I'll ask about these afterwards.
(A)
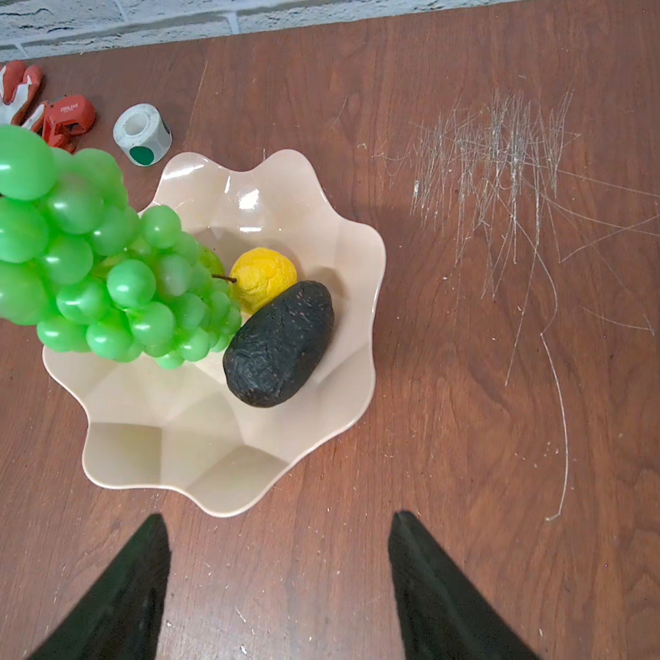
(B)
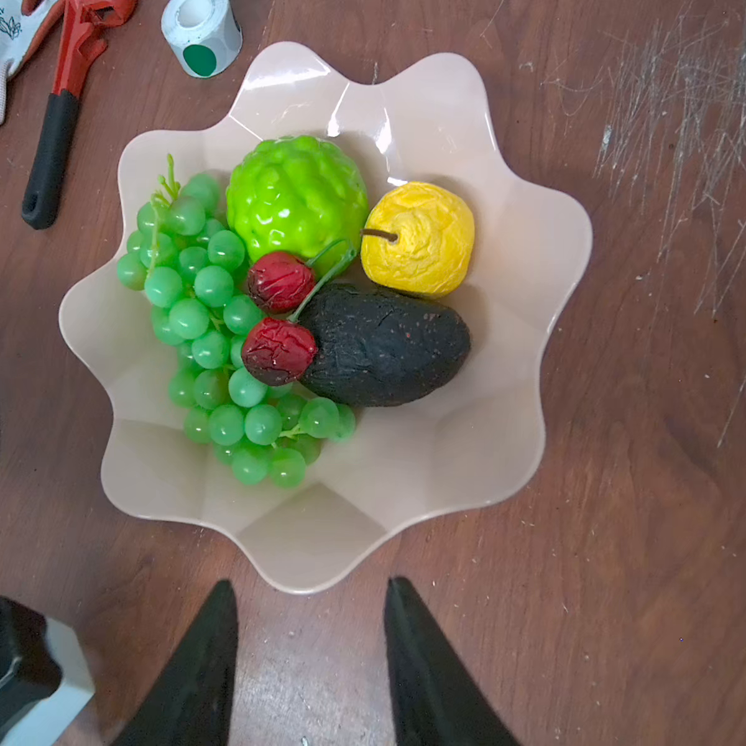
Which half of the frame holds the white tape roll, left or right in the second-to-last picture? left
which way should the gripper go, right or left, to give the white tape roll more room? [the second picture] right
